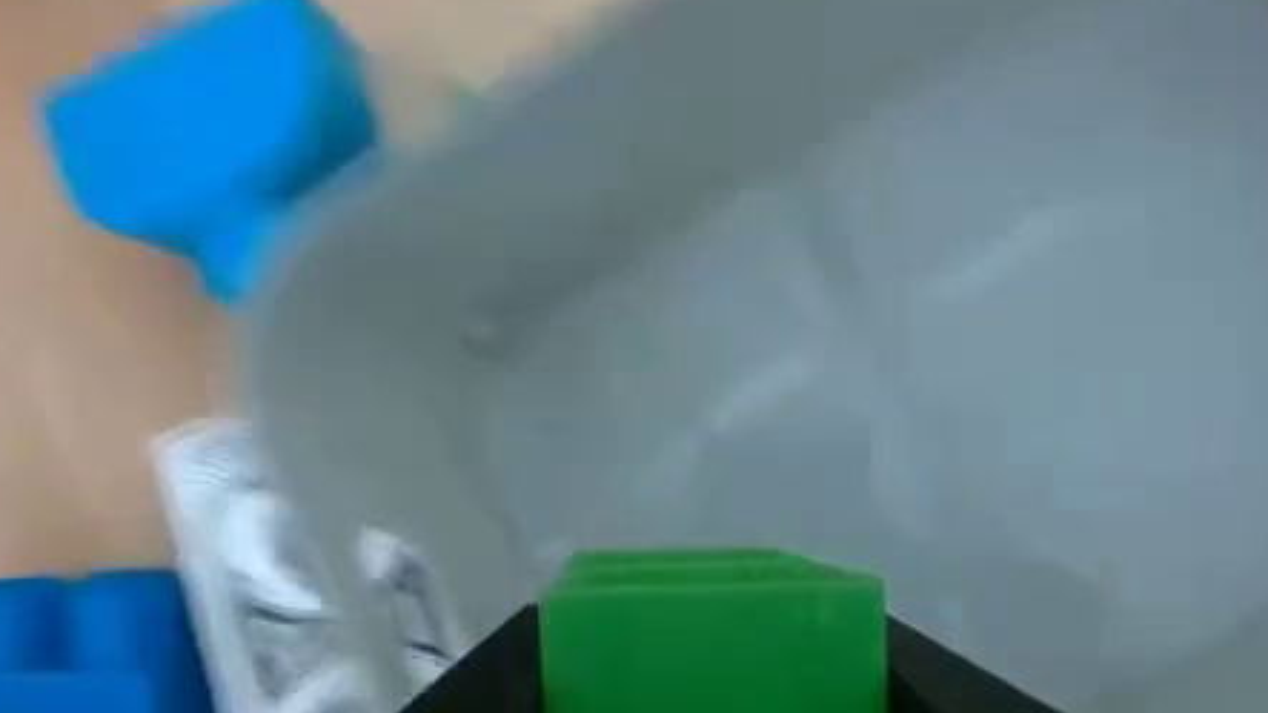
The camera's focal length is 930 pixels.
(1) please estimate depth for the small green plastic brick seen at (714, 645)
Reply in plain English.
Solution: 85 millimeters or so.
(2) Tell me how wide the blue plastic brick seen at (210, 118) is. Reply in plain English.
Solution: Around 63 millimeters across.
(3) the depth at the blue plastic brick seen at (210, 118)? Reply in plain English.
Solution: 188 millimeters, roughly.
